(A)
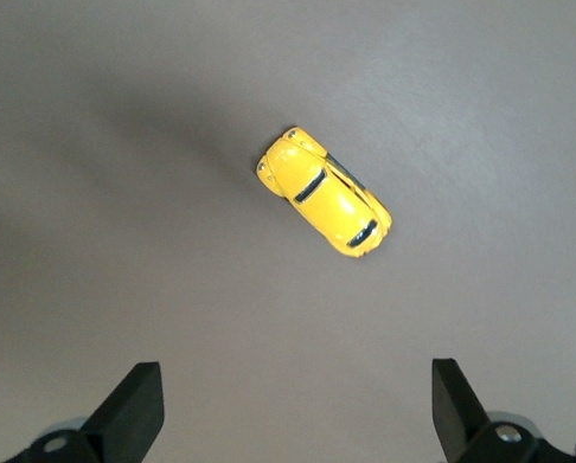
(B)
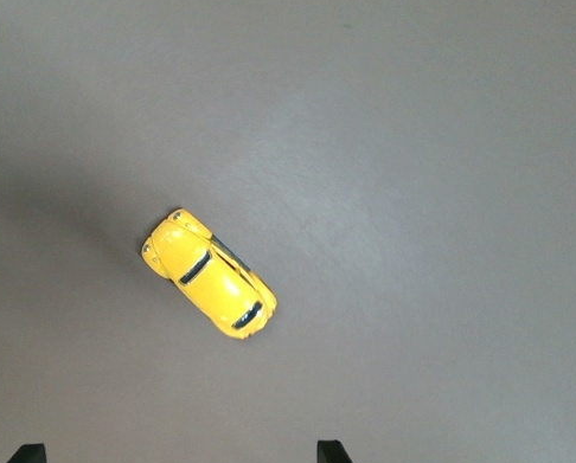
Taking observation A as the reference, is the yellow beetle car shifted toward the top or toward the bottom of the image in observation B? toward the bottom
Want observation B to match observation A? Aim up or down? down
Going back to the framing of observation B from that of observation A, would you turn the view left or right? right
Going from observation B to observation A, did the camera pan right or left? left
